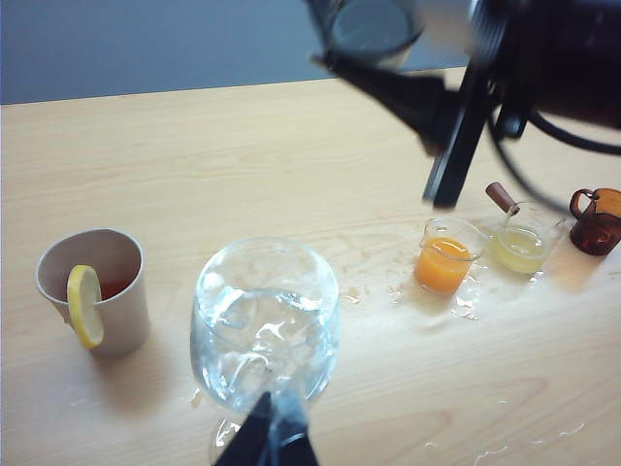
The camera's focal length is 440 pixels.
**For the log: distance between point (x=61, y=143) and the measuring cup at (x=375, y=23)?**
around 49.5 cm

